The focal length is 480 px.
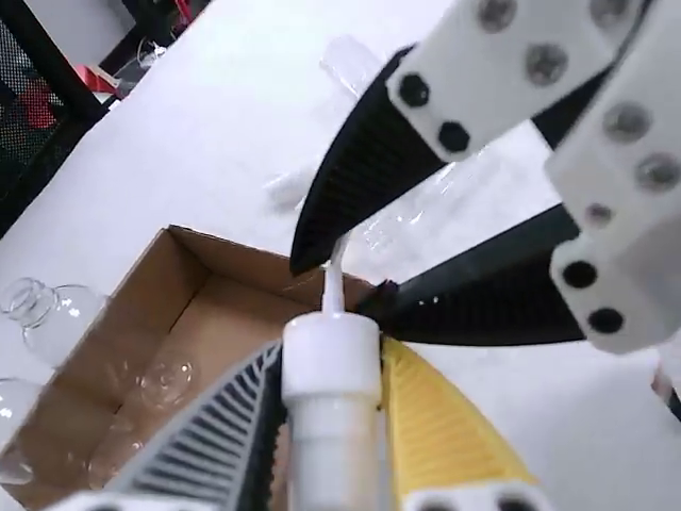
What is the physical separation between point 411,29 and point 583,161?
1.200ft

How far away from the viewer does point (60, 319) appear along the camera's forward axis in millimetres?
220

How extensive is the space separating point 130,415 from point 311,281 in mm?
134

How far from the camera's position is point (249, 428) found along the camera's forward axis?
0.087 m

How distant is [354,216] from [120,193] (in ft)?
1.139

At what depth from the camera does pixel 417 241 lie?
283 mm

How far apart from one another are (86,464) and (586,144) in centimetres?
30.3

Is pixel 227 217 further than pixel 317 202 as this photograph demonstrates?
Yes

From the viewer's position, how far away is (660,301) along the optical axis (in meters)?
0.073

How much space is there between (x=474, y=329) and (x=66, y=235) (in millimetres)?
382

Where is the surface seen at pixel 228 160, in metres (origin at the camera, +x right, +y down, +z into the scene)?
(-0.087, -0.075, 0.373)

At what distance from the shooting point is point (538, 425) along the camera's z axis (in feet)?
0.697

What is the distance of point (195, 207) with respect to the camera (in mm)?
356

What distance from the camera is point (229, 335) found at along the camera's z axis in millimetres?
290

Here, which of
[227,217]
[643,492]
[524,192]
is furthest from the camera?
[227,217]

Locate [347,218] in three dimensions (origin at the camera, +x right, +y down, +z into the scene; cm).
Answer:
(0.2, -0.8, 10.2)

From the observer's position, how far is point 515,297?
0.295 ft

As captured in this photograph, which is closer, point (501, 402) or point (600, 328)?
point (600, 328)

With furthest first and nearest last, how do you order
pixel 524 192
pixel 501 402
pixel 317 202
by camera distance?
1. pixel 524 192
2. pixel 501 402
3. pixel 317 202

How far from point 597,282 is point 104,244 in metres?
0.365

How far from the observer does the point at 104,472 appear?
268mm

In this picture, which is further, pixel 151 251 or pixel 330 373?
pixel 151 251

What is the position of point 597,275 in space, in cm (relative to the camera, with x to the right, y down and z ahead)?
(4.0, 0.3, 7.5)
